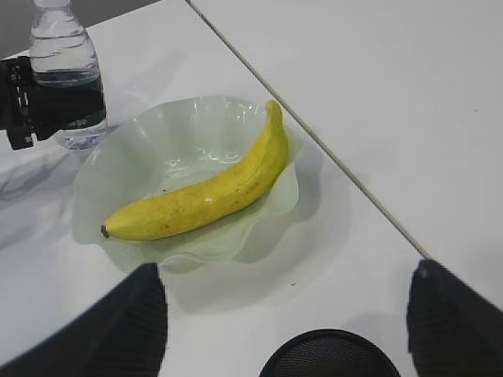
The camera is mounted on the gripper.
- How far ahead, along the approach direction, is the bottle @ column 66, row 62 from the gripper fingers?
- approximately 14.9 in
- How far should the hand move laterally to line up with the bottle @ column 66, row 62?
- left 8.2 in
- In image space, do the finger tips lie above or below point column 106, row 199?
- below
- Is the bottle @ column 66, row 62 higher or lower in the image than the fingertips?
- higher
